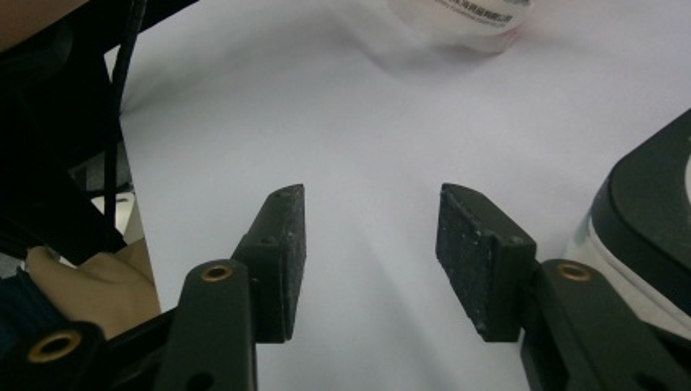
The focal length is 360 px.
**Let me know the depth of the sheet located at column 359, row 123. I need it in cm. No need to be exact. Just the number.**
24

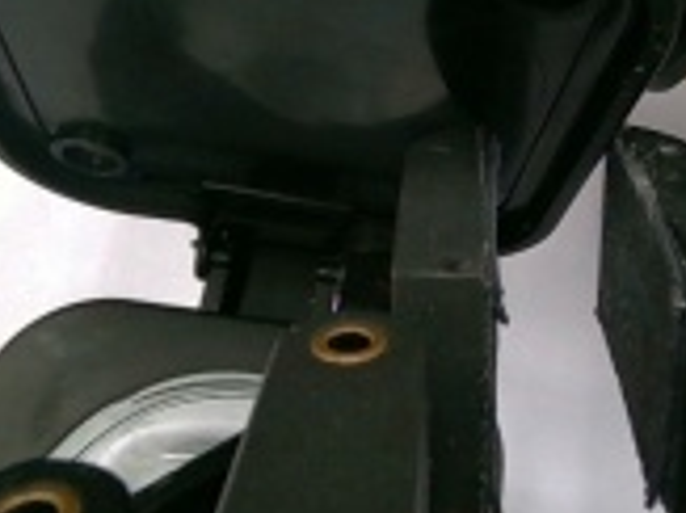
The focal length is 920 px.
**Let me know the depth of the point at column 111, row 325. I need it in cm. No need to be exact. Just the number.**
12

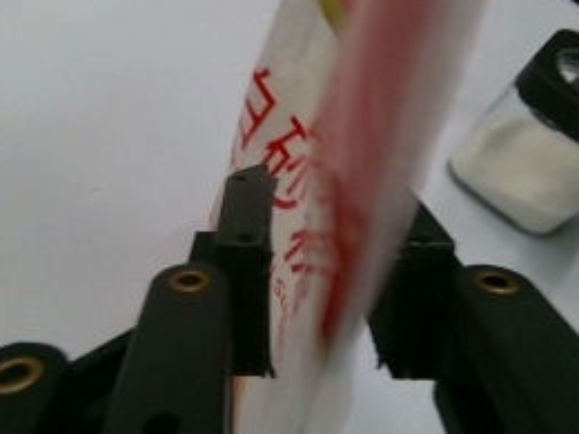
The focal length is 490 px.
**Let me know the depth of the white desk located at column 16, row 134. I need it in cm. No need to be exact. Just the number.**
22

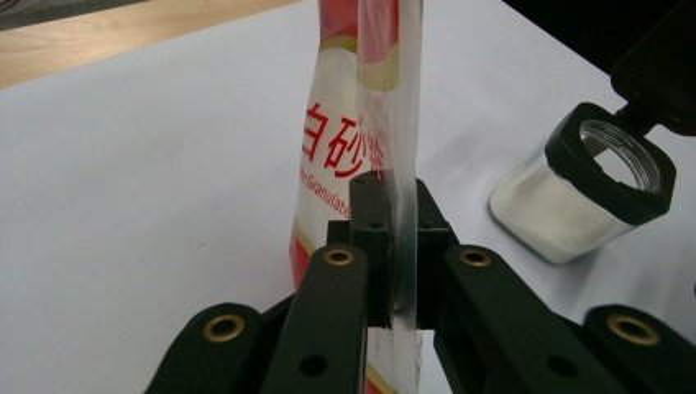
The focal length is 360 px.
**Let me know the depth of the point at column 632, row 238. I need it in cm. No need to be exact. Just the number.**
30

